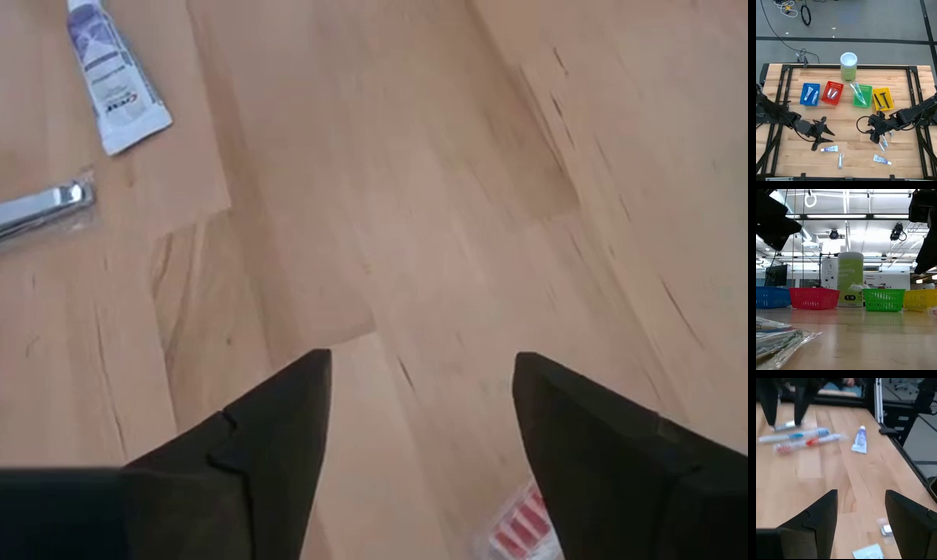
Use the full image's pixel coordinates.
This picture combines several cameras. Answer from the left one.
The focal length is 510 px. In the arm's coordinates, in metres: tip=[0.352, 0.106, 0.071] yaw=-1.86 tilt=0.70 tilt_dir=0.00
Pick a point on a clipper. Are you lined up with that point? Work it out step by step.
Clipper: pixel (18, 218)
Where the gripper would land if lowered vertically: (466, 399)
Error right in the image: about -0.211 m
Error up in the image: about 0.088 m
Image right, in the arm's axes = (cos(yaw), sin(yaw)) = (cos(-1.86), sin(-1.86)) = (-0.285, -0.958)
Image up, in the arm's axes = (-sin(yaw), cos(yaw)) = (0.958, -0.285)
Move = error right * image right + error up * image up = -0.211 * (-0.285, -0.958) + 0.088 * (0.958, -0.285) = (0.144, 0.177) m
New position = tip + move = (0.352, 0.106) + (0.144, 0.177) = (0.496, 0.283) m
Length of the move = sqrt(0.144^2 + 0.177^2) = 0.228 m
Lined up (within 0.02 m)? 0.228 >= 0.02, so no
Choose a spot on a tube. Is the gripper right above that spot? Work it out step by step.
Tube: pixel (117, 70)
Where the gripper would land if lowered vertically: (466, 399)
Error right in the image: about -0.167 m
Error up in the image: about 0.165 m
Image right, in the arm's axes = (cos(yaw), sin(yaw)) = (cos(-1.86), sin(-1.86)) = (-0.285, -0.958)
Image up, in the arm's axes = (-sin(yaw), cos(yaw)) = (0.958, -0.285)
Move = error right * image right + error up * image up = -0.167 * (-0.285, -0.958) + 0.165 * (0.958, -0.285) = (0.206, 0.113) m
New position = tip + move = (0.352, 0.106) + (0.206, 0.113) = (0.558, 0.219) m
Length of the move = sqrt(0.206^2 + 0.113^2) = 0.235 m
Lined up (within 0.02 m)? 0.235 >= 0.02, so no
